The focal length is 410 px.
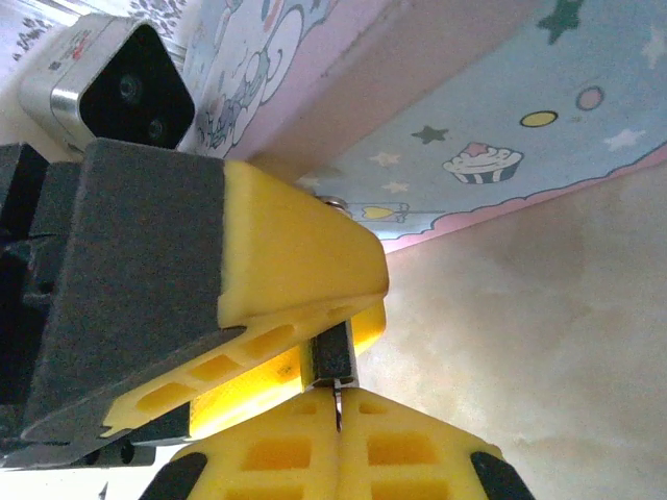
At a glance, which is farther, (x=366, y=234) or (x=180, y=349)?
(x=366, y=234)

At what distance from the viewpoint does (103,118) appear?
0.397 ft

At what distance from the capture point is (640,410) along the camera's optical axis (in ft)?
0.274

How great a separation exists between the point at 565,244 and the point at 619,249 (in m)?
0.013

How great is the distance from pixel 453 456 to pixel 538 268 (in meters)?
0.064

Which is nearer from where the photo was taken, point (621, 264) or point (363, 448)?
point (363, 448)

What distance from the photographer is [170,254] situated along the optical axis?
0.070 m

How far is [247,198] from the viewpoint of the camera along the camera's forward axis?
7.6cm

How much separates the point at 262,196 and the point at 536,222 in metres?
0.076

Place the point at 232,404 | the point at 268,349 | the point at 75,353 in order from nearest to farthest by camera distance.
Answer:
the point at 75,353 < the point at 268,349 < the point at 232,404

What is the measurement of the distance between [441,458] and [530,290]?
6.2cm

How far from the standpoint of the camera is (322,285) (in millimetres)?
78

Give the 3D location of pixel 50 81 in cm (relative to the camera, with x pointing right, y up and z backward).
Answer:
(-8.4, 5.1, -12.1)

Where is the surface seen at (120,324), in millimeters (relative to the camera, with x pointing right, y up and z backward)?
(-33, -11, -64)

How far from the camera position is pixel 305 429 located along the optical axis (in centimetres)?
7.1

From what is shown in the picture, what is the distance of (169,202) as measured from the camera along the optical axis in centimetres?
7.3

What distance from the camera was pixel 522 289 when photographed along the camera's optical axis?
11.1 cm

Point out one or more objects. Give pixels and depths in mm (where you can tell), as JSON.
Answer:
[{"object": "key", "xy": [338, 399], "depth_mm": 84}, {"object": "dark block", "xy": [334, 354], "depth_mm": 89}, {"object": "pastel box", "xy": [500, 115]}]
